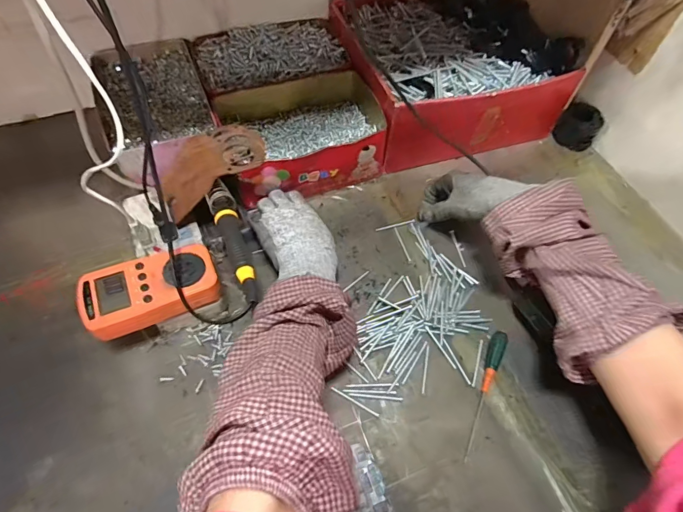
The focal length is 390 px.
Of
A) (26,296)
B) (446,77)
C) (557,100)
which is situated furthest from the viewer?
(557,100)

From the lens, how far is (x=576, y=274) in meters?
0.359

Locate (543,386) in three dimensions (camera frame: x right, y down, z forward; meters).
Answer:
(0.221, 0.144, 0.416)

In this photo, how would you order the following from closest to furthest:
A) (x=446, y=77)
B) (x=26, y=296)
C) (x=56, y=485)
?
(x=56, y=485)
(x=26, y=296)
(x=446, y=77)

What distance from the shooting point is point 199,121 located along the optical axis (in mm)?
539

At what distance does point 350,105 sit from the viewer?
0.611m

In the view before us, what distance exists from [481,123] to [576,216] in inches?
8.96

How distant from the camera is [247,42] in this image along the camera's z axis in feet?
1.993

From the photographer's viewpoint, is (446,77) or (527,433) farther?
(446,77)

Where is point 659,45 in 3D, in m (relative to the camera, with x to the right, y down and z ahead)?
(0.414, -0.272, 0.520)

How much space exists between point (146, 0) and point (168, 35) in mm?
52

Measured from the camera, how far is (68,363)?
414mm

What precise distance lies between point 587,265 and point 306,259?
26.4 centimetres

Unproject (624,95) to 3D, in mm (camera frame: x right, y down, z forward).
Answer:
(412, -232, 577)

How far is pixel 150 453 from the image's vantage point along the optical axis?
0.370 meters

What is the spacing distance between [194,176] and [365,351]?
0.284 m

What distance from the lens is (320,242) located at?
44.2 cm

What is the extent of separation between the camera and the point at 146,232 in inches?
17.83

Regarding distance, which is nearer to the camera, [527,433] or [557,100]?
[527,433]

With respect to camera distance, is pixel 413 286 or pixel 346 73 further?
pixel 346 73

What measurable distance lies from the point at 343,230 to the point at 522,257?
0.729 feet

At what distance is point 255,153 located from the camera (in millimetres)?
471

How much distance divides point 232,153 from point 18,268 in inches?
11.78
